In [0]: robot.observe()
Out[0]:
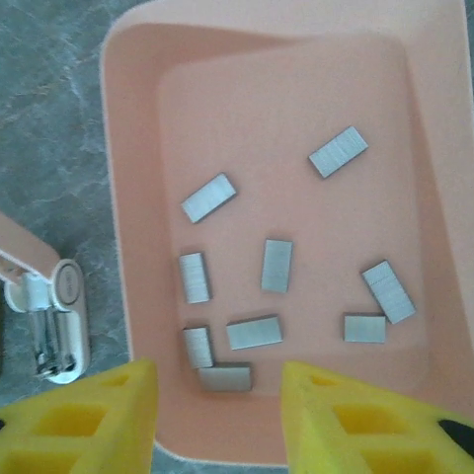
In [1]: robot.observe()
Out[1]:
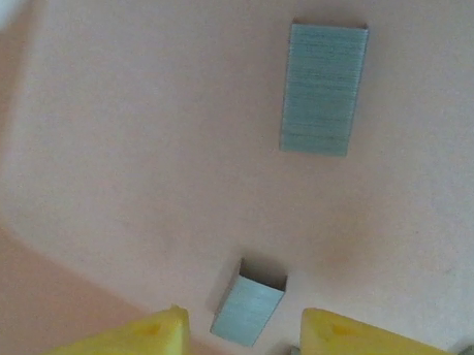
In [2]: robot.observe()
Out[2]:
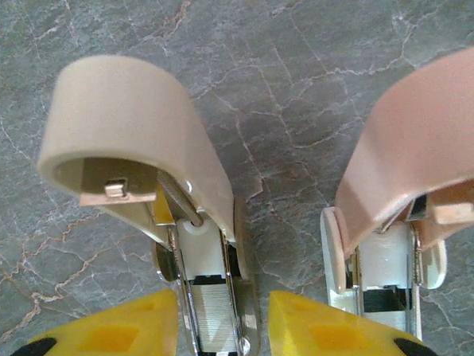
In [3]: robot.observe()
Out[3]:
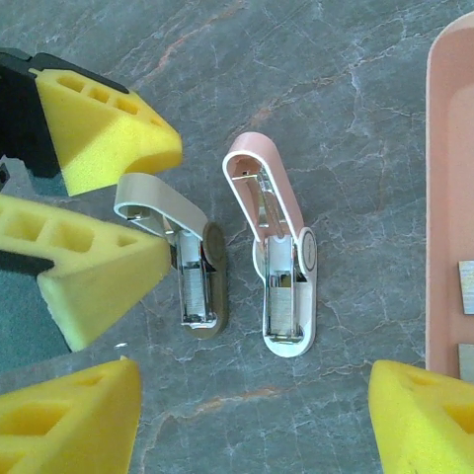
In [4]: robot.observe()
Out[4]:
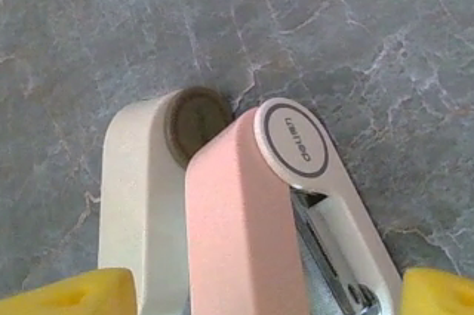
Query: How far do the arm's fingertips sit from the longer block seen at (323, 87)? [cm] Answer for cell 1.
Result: 5.7 centimeters.
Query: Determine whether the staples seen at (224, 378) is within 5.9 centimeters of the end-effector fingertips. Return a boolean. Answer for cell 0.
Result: False
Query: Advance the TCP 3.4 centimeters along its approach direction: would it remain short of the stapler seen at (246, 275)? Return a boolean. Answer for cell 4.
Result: False
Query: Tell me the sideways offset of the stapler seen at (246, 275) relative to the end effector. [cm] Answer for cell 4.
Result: 0.5 centimeters to the left.
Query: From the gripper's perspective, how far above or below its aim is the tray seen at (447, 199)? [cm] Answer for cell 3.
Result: 0.6 centimeters up.
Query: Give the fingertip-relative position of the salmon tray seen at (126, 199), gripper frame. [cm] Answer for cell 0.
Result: 3.8 centimeters to the left, then 1.6 centimeters up, then 8.0 centimeters forward.
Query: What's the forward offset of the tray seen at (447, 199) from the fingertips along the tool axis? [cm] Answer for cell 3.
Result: 10.6 centimeters.
